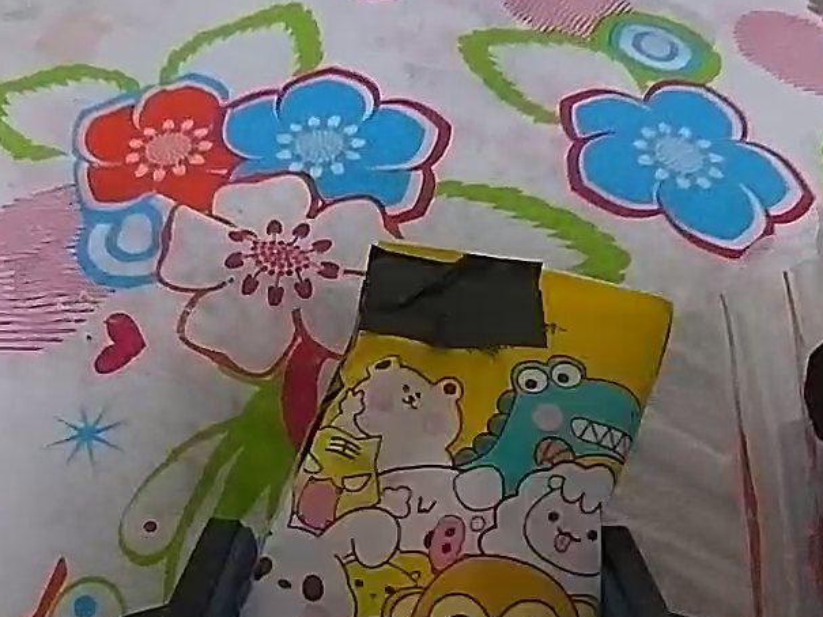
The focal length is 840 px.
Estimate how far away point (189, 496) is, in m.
0.181
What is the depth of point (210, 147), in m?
0.256
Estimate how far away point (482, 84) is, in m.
0.276
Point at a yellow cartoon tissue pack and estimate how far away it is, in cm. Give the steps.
Location: (427, 580)
Edges: (298, 462), (608, 520)
Apparent size = √((608 - 298)² + (520 - 462)²) = 315 px
Real size ≈ 4.4 cm
Depth = focal length · real size / apparent size = 840 · 4.4 / 315 = 11.7 cm
